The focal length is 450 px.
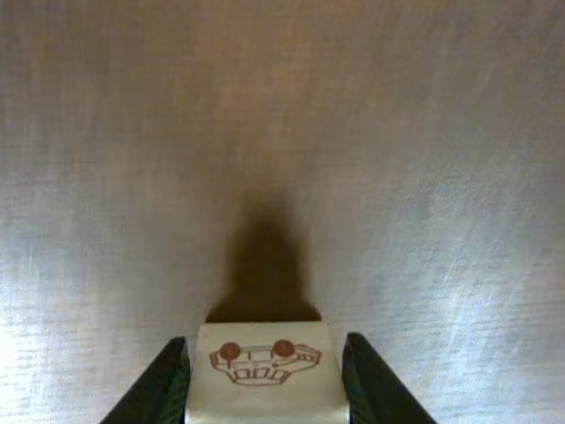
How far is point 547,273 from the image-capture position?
110mm

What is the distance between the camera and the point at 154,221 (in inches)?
3.98

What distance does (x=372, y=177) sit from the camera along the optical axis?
0.100m

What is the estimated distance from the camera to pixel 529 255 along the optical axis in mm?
108

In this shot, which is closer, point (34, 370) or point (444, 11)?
point (444, 11)

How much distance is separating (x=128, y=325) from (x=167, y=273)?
0.059 ft

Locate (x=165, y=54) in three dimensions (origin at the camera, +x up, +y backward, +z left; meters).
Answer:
(0.031, -0.089, 0.023)

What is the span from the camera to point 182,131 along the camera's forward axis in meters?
0.094

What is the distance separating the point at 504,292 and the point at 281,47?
3.11 inches

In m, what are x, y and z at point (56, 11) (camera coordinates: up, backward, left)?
(0.039, -0.085, 0.044)

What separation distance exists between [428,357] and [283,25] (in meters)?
0.088

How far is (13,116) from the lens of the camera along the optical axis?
9.1cm

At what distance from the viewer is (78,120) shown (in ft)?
0.303

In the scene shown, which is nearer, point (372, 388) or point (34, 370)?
point (372, 388)

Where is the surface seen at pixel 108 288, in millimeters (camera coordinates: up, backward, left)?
(-18, -106, 41)

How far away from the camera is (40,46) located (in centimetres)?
8.7

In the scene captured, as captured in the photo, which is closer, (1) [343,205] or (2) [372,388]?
(2) [372,388]

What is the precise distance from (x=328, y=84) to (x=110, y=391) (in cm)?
9.4

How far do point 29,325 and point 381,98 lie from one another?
9.9cm

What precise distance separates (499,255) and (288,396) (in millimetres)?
61

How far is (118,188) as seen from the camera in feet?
0.322
